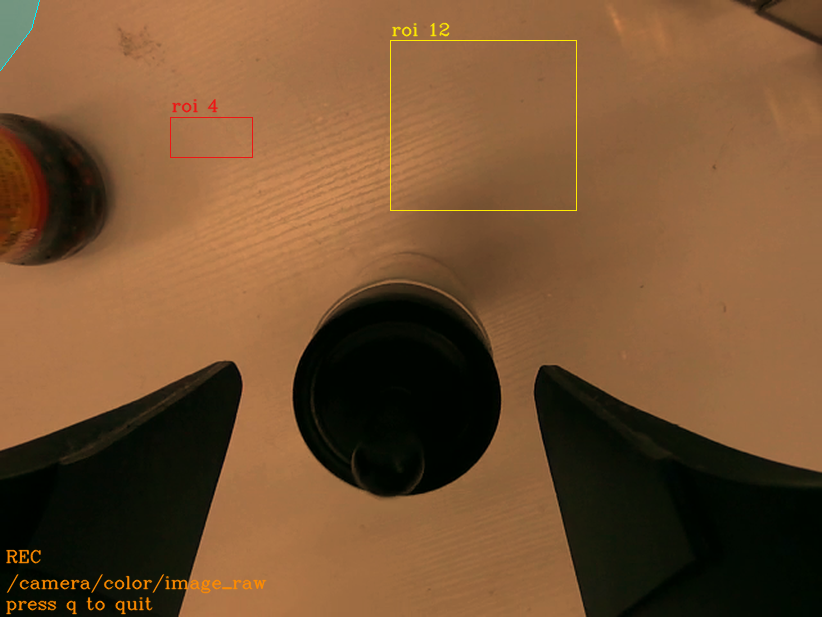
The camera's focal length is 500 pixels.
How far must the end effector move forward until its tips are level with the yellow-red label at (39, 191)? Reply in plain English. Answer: Measured along the approach axis, the fingertips are short of the yellow-red label at (39, 191) by 0.080 m.
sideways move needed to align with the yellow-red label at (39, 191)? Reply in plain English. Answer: Lining my fingers up with the yellow-red label at (39, 191) takes a sideways move of 0.139 m left.
